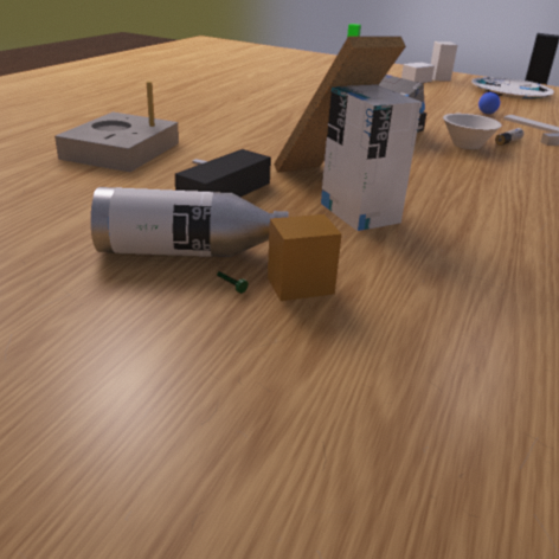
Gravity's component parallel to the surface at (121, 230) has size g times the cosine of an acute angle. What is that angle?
9°.

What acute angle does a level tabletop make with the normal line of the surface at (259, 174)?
0°.

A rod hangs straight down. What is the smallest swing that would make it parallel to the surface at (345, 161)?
0°.

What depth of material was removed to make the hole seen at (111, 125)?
0.3 in.

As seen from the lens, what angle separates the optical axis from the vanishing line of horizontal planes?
31°.

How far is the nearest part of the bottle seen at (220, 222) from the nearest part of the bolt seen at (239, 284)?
0.9 in.

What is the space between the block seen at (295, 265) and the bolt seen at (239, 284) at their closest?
0.9 in.

